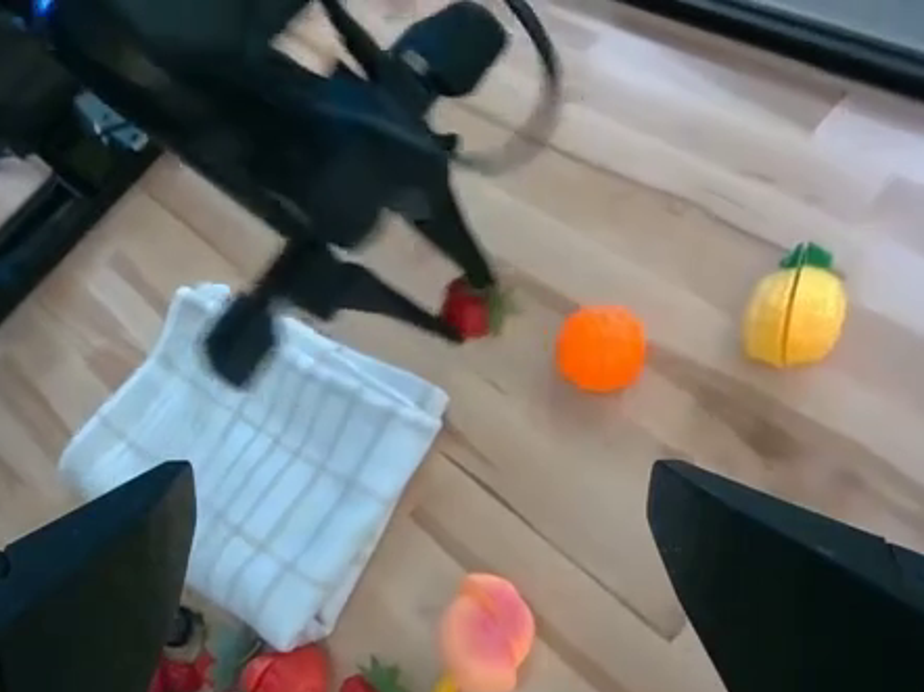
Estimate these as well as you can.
For a person standing where the camera is and facing the same way, which hand, left or right, is farther from the cloth @ (x=258, y=452)?
right
Moving the cloth @ (x=258, y=452) away from the photo's centre by pulling: which side is the puller on, left or right?
left
